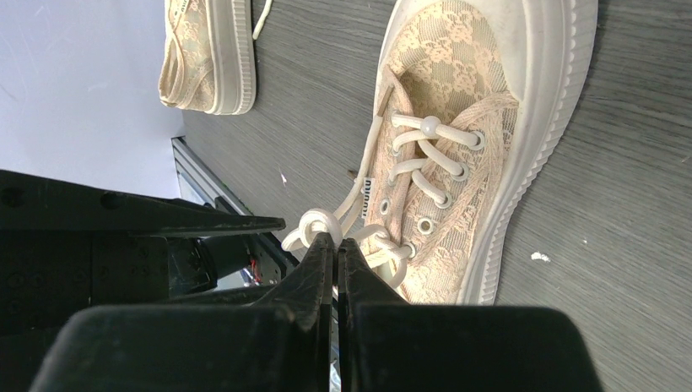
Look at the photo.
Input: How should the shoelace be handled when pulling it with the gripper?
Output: The shoelace should be gripped firmly and pulled slowly so that it neither slips nor snags.
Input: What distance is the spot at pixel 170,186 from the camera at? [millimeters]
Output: That's 769mm.
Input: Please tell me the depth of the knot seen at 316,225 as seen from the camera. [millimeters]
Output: Looks like 150mm.
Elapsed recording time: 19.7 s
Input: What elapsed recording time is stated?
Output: The stated elapsed recording time is 19.7 seconds.
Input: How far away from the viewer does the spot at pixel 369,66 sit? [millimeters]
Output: Roughly 265mm.
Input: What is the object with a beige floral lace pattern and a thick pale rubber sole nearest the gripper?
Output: It is a lace-up canvas-style shoe.
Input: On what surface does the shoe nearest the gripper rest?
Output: The shoe rests on a grey surface with a wood-grain appearance.
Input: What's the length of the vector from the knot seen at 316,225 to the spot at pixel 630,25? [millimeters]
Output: 152mm or so.
